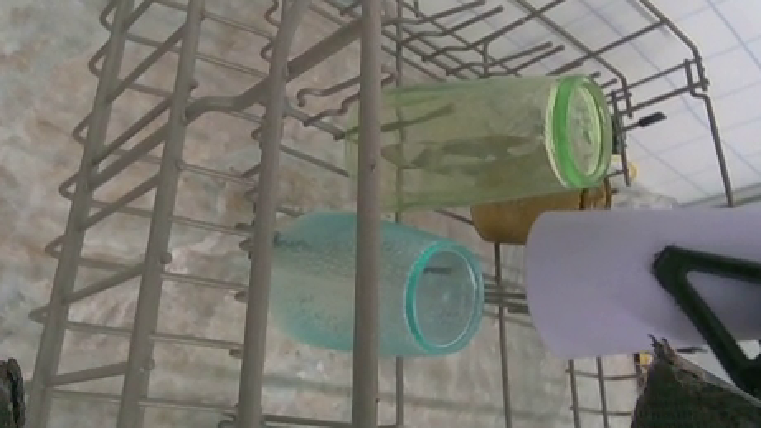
Slicing the image top to bottom at a point between the teal cup located at [400, 288] and the lilac cup located at [654, 276], would the lilac cup located at [654, 276] be in the left or right half? Right
Suppose the teal cup located at [400, 288] is rotated so it points at the lilac cup located at [654, 276]. Does it then point left or right in the camera's view? Right
